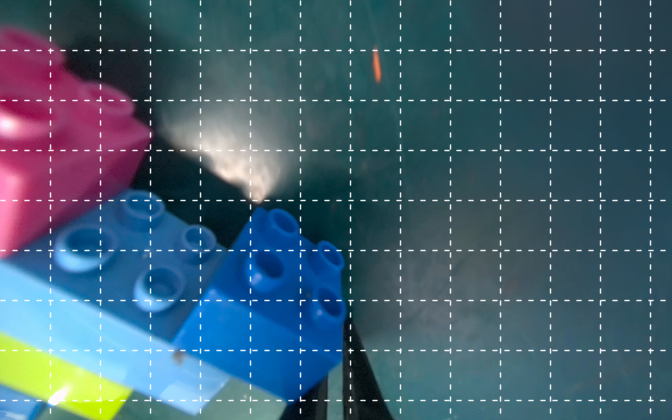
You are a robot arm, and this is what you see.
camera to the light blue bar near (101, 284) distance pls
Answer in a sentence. The light blue bar near (101, 284) appears at a camera distance of 5.1 centimeters.
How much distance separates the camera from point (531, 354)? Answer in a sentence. Along the camera's viewing axis, point (531, 354) is 10.6 centimeters out.
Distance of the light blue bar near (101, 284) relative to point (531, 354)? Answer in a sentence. The distance of point (531, 354) from the light blue bar near (101, 284) is about 14.8 centimeters.
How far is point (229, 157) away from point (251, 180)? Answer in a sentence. The segment joining point (229, 157) and point (251, 180) has a length of 0.8 centimeters.
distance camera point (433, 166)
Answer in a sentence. The distance between the camera and point (433, 166) comes out to 7.2 centimeters.
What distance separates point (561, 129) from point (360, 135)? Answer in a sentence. The real-world distance between point (561, 129) and point (360, 135) is approximately 5.4 centimeters.
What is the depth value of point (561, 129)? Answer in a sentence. The estimated depth of point (561, 129) from the camera is 6.9 centimeters.
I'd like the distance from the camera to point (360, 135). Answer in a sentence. Relative to the camera, point (360, 135) sits at a depth of 6.8 centimeters.
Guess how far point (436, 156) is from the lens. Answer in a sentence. Point (436, 156) has a depth from the camera of 7.1 centimeters.
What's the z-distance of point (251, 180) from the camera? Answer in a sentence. The distance from the camera to point (251, 180) is 7.2 centimeters.
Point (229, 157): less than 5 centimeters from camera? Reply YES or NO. NO
